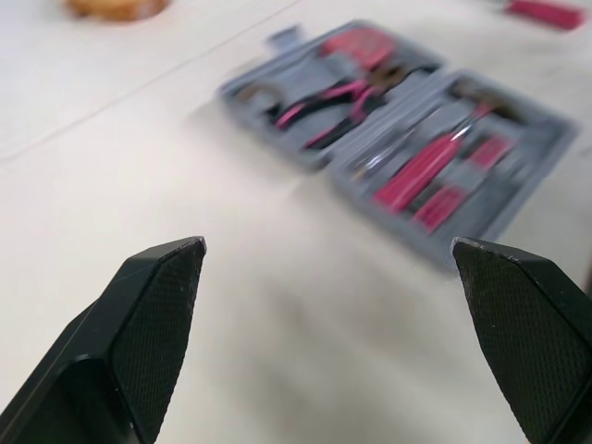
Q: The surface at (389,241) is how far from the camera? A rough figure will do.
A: Roughly 10 inches.
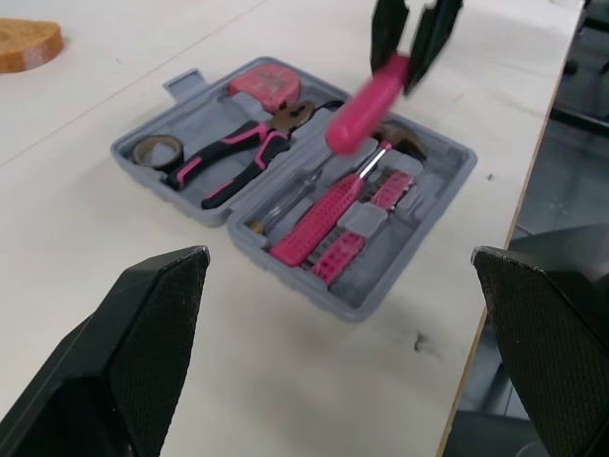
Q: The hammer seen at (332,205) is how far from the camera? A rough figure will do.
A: Roughly 11 inches.
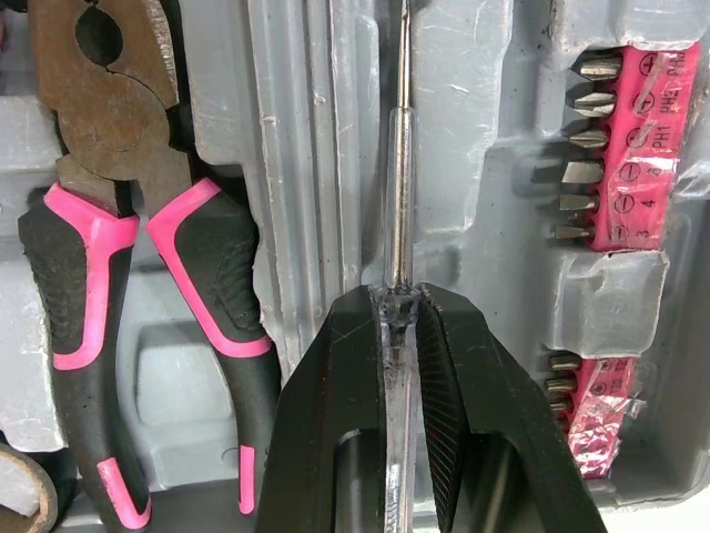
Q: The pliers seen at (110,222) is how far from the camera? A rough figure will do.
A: Roughly 4 inches.
